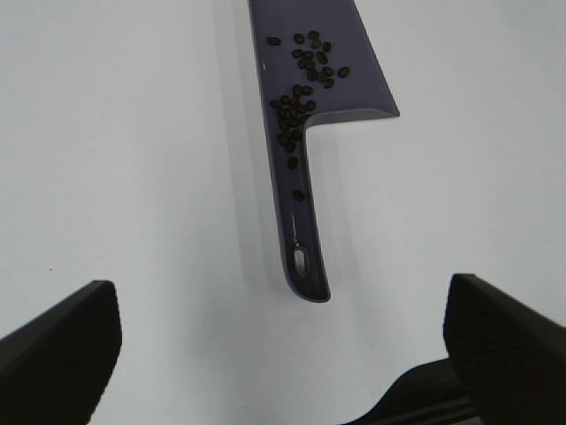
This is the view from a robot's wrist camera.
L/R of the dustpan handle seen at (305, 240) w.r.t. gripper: right
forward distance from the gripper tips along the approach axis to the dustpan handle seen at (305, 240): 9 inches
